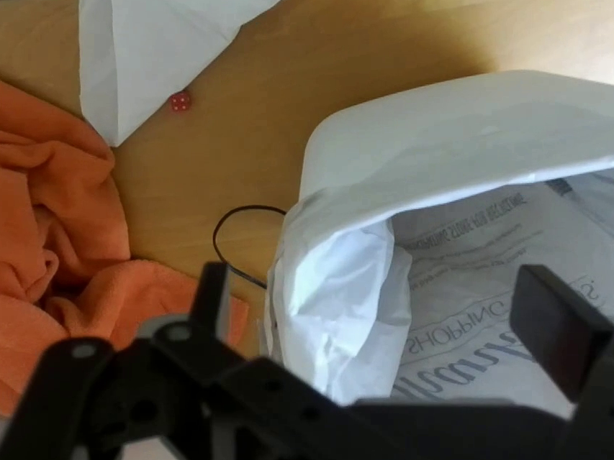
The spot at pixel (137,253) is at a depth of five hundred fifty-six millimetres.
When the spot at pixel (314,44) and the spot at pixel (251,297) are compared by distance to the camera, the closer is the spot at pixel (314,44).
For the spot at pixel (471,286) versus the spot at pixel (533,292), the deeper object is the spot at pixel (471,286).
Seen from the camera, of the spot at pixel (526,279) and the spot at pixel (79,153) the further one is the spot at pixel (79,153).
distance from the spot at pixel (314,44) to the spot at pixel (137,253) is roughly two hundred eighty-one millimetres
